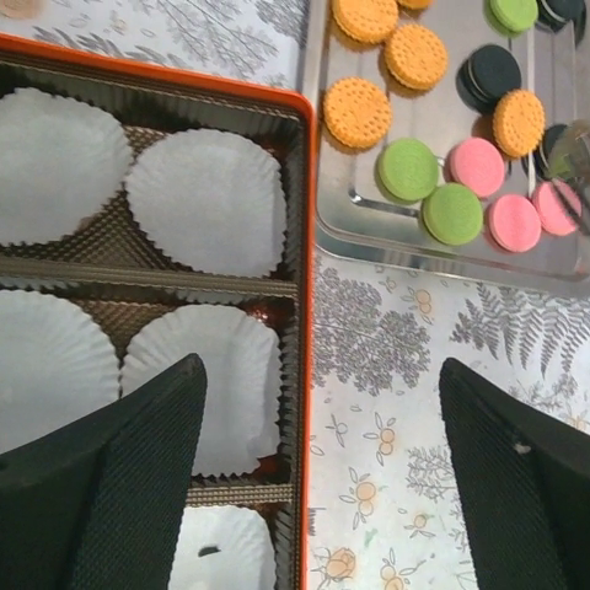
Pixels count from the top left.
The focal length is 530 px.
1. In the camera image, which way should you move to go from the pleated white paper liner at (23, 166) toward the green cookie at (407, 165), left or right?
right
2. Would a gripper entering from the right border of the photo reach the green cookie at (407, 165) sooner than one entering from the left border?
yes
